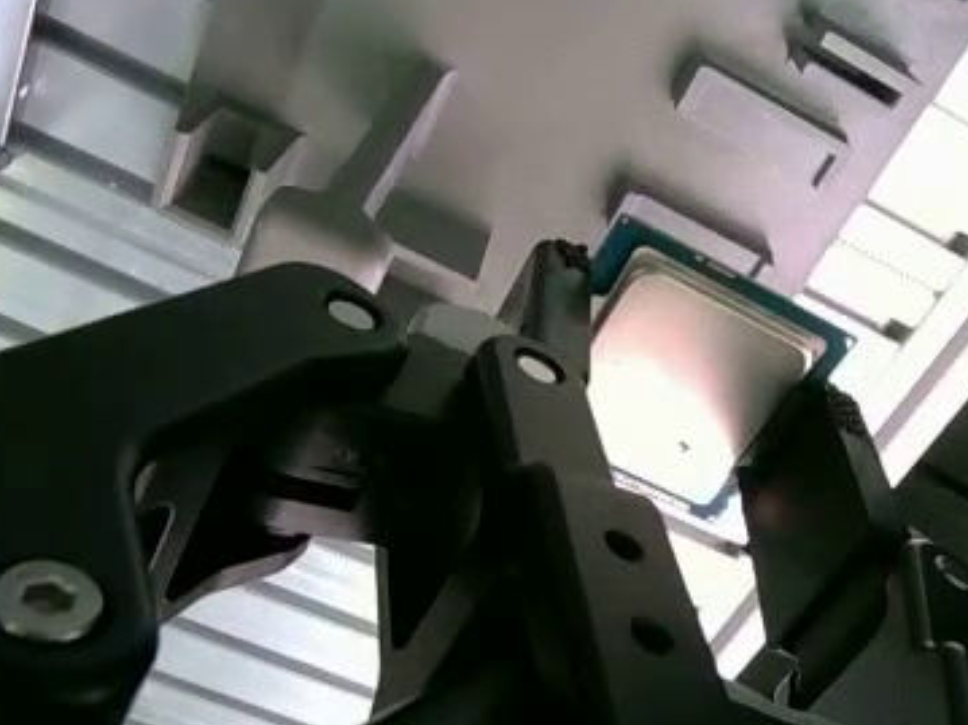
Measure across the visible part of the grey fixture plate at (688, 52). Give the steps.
Physical size ≈ 24.6 cm
Endpoints: (200, 52), (961, 52)
Size in pixels = 961 - 200 = 761 px
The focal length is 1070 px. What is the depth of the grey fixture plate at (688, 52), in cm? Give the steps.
Depth = focal length · physical size / size in pixels = 1070 · 24.6 / 761 = 34.6 cm
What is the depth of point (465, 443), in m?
0.11
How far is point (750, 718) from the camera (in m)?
0.09
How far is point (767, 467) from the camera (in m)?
0.15
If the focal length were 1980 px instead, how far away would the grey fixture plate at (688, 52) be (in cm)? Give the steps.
Depth = focal length · physical size / size in pixels = 1980 · 24.6 / 761 = 64.0 cm
